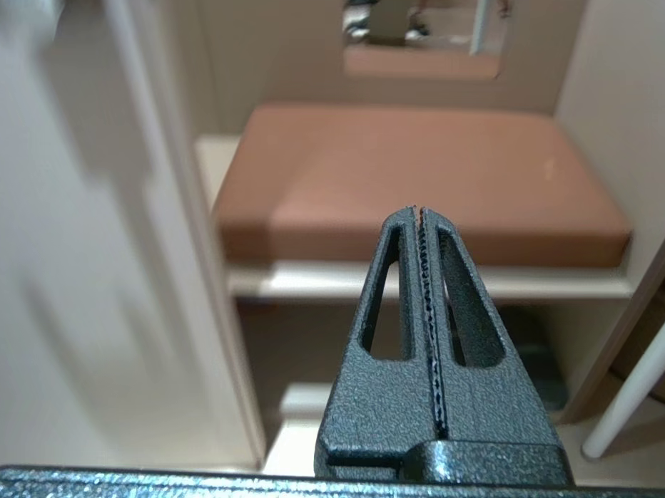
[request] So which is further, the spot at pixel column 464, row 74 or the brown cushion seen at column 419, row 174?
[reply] The spot at pixel column 464, row 74 is deeper.
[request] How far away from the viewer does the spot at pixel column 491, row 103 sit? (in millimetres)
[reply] I'd say 1050 mm.
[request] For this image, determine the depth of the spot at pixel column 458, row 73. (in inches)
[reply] Maybe 40.7 in.
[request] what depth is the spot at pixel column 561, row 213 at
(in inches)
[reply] The depth is 29.4 in.
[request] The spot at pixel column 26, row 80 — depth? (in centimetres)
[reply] Close to 45.3 cm.
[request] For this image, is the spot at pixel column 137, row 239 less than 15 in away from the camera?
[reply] No
